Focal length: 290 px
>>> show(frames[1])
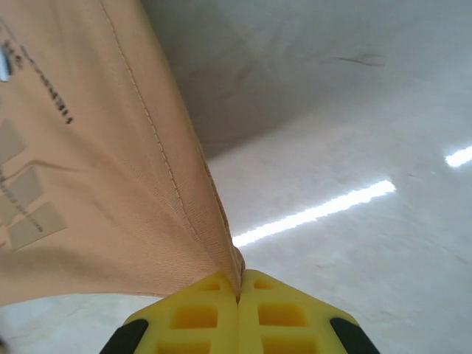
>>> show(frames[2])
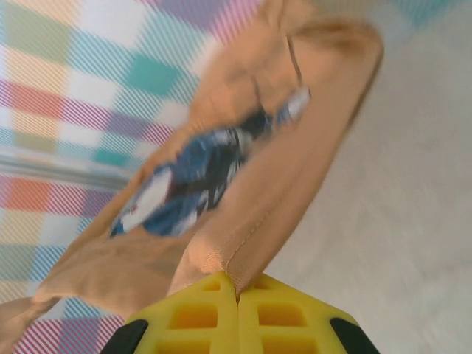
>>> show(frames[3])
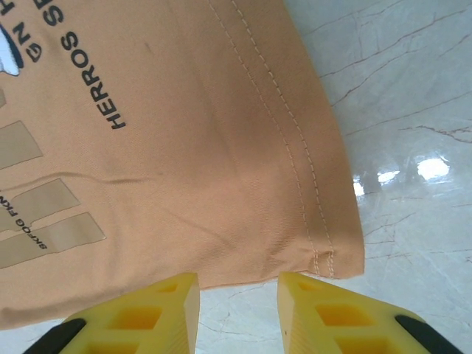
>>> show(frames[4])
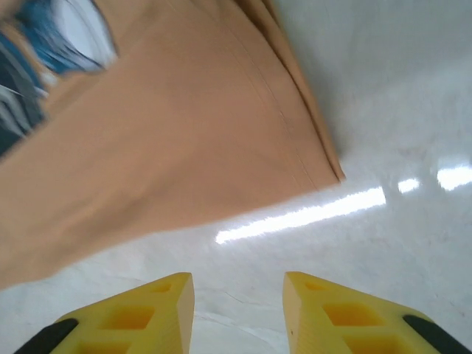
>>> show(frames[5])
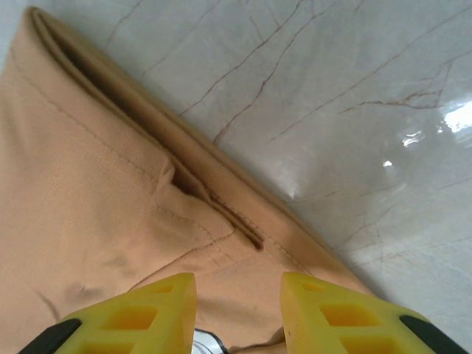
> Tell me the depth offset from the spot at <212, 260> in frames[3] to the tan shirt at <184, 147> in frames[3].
About -2.1 centimeters.
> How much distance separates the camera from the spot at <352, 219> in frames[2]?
The camera is 45.6 centimeters from the spot at <352, 219> in frames[2].
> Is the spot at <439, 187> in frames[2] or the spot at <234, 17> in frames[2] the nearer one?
the spot at <439, 187> in frames[2]
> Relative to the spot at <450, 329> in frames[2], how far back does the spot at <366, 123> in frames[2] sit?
Close to 14.1 centimeters.
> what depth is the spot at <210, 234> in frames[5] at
Maybe 9.2 centimeters.
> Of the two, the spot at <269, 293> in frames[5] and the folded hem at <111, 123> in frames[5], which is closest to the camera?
The folded hem at <111, 123> in frames[5], it seems.
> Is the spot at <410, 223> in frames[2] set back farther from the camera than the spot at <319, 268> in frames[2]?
no
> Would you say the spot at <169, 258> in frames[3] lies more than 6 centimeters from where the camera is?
yes
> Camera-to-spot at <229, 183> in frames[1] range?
Roughly 15.1 centimeters from the viewpoint.
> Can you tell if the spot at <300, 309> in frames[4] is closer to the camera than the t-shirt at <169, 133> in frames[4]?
yes
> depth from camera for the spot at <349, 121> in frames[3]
About 9.5 centimeters.
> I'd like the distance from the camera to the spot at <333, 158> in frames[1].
13.0 centimeters from the camera.
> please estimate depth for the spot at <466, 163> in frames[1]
It's 11.5 centimeters away.
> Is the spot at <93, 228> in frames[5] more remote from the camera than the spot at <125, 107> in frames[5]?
yes
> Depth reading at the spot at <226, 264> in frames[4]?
Close to 19.7 centimeters.
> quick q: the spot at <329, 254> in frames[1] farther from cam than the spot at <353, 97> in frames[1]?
yes
